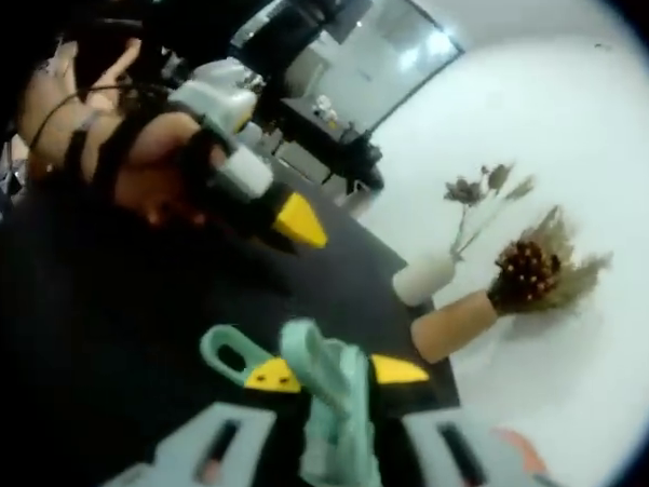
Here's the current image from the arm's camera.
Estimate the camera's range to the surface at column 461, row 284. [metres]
0.468 m from the camera.
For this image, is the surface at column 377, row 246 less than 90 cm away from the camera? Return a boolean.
true
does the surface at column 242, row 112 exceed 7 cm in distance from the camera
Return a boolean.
true
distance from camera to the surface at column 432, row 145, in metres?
Estimated at 0.945 m.
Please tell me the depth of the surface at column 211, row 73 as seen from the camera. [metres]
Somewhere near 0.130 m.
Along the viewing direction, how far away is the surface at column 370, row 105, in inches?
Roughly 75.0 in.
